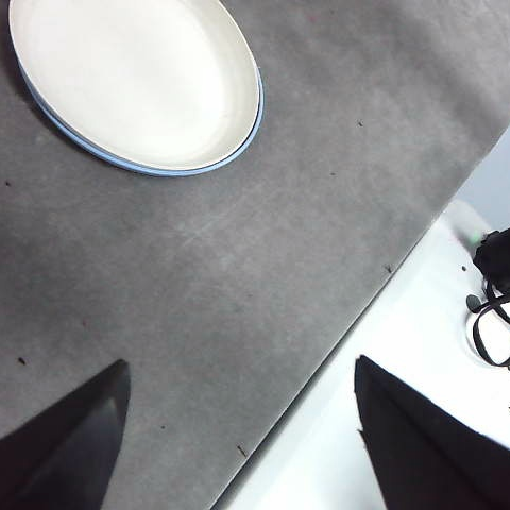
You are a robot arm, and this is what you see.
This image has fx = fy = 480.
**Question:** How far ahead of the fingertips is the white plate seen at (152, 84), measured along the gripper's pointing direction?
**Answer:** Approximately 0.329 m.

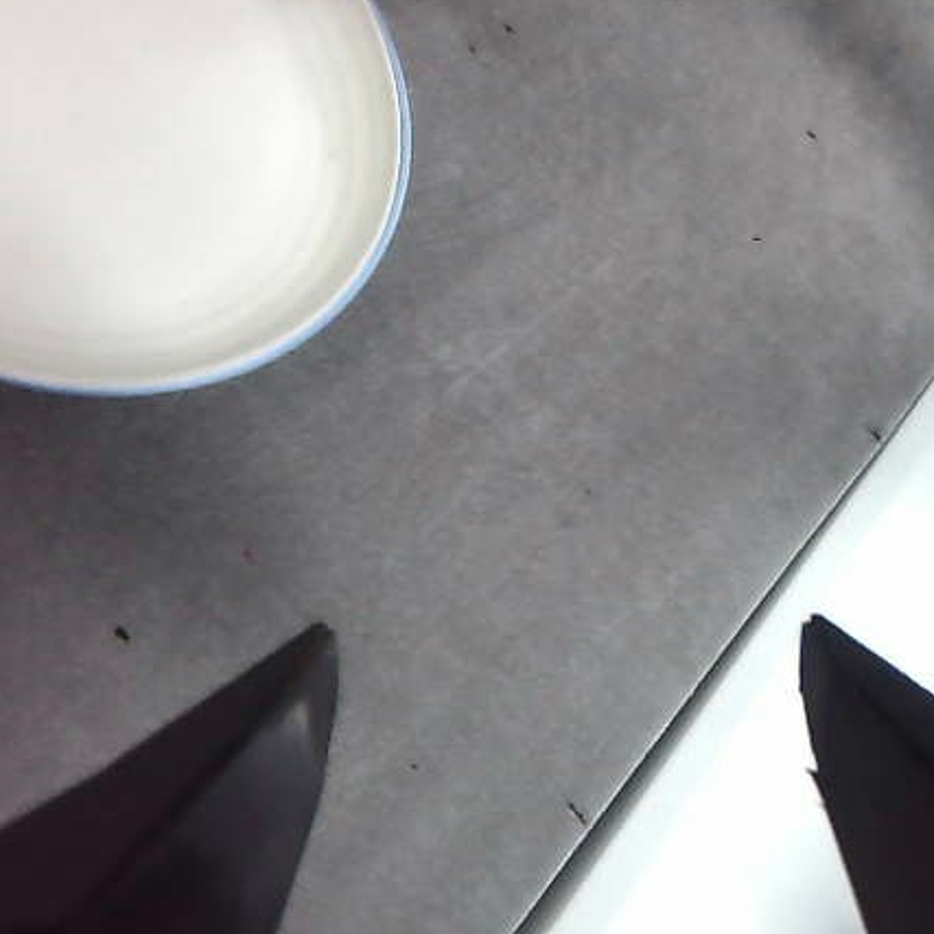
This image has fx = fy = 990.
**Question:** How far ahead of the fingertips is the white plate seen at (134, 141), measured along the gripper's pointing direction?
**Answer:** Approximately 0.205 m.

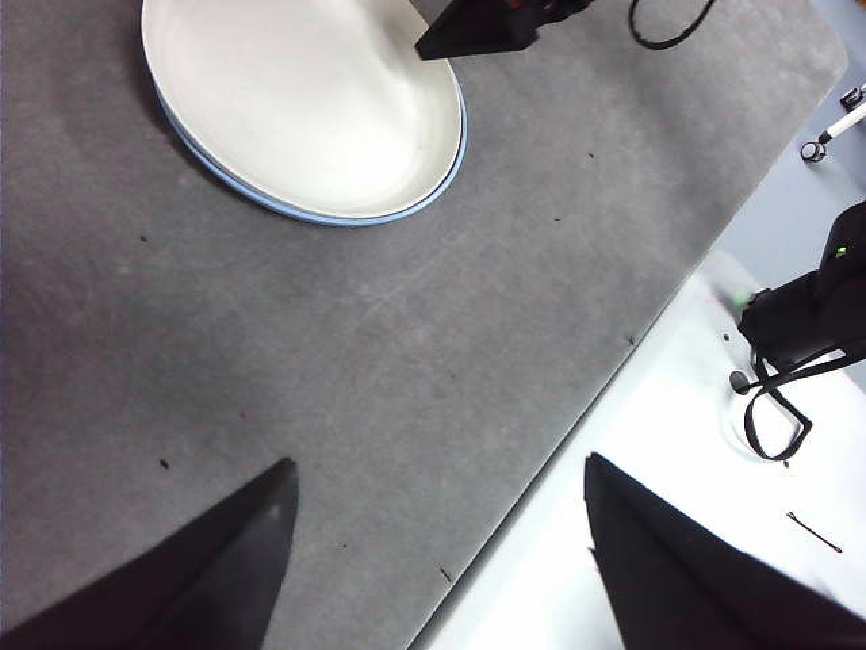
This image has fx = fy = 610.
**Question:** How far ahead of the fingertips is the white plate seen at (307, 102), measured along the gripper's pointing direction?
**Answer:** Approximately 0.325 m.

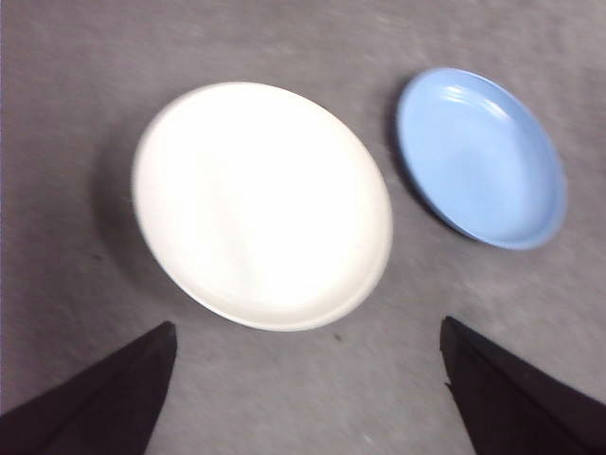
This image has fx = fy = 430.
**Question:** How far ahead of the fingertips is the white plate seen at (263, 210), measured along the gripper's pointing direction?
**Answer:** Approximately 0.230 m.

